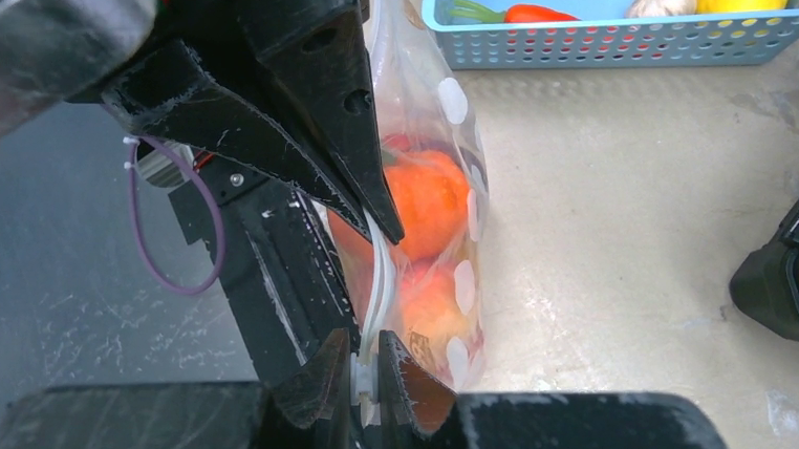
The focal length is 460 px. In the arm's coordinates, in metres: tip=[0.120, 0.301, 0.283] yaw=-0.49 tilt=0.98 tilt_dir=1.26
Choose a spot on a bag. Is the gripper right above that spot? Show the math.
Bag: at (420, 272)
Where the gripper would land: (444, 331)
Gap right in the image ≈ 0.010 m, ignoring height (the point only appears left of the landing spot because of the viewpoint)
Gap up in the image ≈ 0.029 m
Image right, in the arm's axes = (cos(yaw), sin(yaw)) = (cos(-0.49), sin(-0.49)) = (0.882, -0.471)
Image up, in the arm's axes = (-sin(yaw), cos(yaw)) = (0.471, 0.882)
Move = gap right * image right + gap up * image up = 0.010 * (0.882, -0.471) + 0.029 * (0.471, 0.882) = (0.022, 0.021) m
New position = tip + move = (0.120, 0.301) + (0.022, 0.021) = (0.142, 0.322) m
Distance to move = sqrt(0.022^2 + 0.021^2) = 0.030 m
Lined up (within 0.02 m)? 0.030 >= 0.02, so no
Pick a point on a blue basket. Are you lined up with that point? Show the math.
Blue basket: at (735, 38)
Where the gripper would land: (444, 331)
Gap right in the image ≈ 0.235 m
Gap up in the image ≈ 0.217 m
Image right, in the arm's axes = (cos(yaw), sin(yaw)) = (cos(-0.49), sin(-0.49)) = (0.882, -0.471)
Image up, in the arm's axes = (-sin(yaw), cos(yaw)) = (0.471, 0.882)
Move = gap right * image right + gap up * image up = 0.235 * (0.882, -0.471) + 0.217 * (0.471, 0.882) = (0.309, 0.081) m
New position = tip + move = (0.120, 0.301) + (0.309, 0.081) = (0.429, 0.382) m
Distance to move = sqrt(0.309^2 + 0.081^2) = 0.319 m
Lined up (within 0.02 m)? 0.319 >= 0.02, so no
